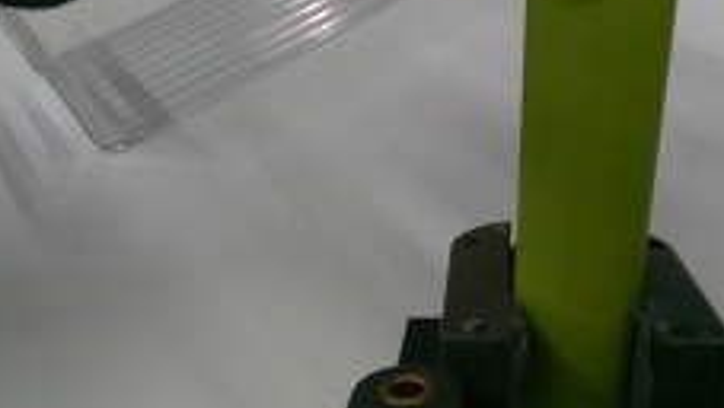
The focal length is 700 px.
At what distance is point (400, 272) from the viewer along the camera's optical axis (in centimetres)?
21.1

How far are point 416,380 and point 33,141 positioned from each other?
285 millimetres

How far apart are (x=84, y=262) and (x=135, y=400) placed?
66 millimetres

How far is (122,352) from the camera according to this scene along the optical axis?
220 mm

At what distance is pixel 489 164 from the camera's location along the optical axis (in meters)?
0.234

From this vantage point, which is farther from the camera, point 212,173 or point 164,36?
point 164,36

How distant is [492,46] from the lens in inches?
11.14

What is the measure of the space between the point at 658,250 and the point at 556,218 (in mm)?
24

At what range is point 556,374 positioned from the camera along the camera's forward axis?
80 mm

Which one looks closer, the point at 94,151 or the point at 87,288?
the point at 87,288

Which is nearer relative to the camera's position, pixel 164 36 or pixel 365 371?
pixel 365 371

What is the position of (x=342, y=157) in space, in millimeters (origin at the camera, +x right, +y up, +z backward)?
(-6, 16, -257)

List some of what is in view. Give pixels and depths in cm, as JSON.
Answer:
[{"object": "case", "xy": [601, 87], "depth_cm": 7.0}]

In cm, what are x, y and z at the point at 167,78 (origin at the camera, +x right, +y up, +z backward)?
(-8.3, 5.5, -32.5)

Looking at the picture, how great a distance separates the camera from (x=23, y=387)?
22.1 centimetres

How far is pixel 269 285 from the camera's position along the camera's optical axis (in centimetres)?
22.2

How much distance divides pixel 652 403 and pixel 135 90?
11.48 inches

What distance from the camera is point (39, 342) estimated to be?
0.232m
